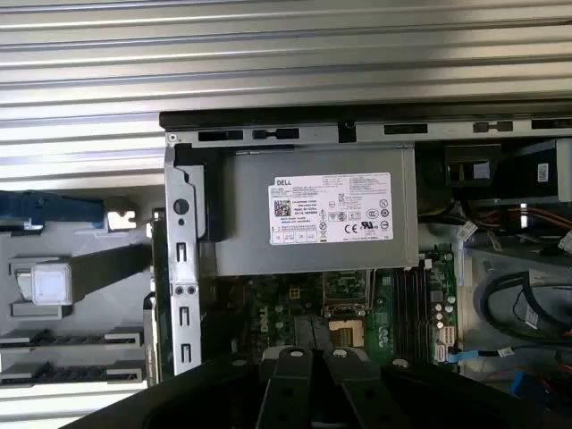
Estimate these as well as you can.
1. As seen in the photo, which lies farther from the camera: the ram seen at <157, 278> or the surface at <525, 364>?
the surface at <525, 364>
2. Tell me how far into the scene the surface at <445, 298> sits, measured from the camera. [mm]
366mm
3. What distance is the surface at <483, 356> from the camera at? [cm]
36.7cm
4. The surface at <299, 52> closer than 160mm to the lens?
no
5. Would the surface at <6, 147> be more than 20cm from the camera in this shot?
yes
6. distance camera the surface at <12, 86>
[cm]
37.5cm
